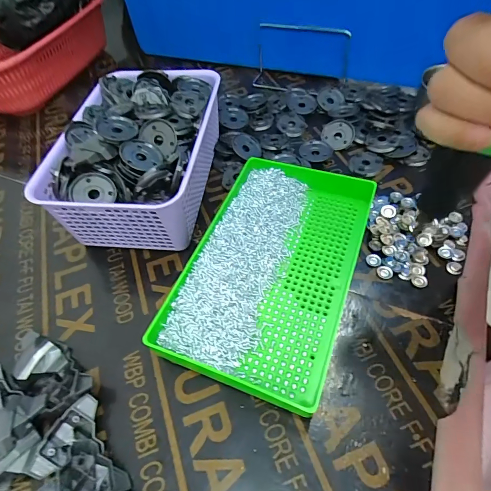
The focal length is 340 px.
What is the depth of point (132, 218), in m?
0.352
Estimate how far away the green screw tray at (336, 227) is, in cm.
33.8
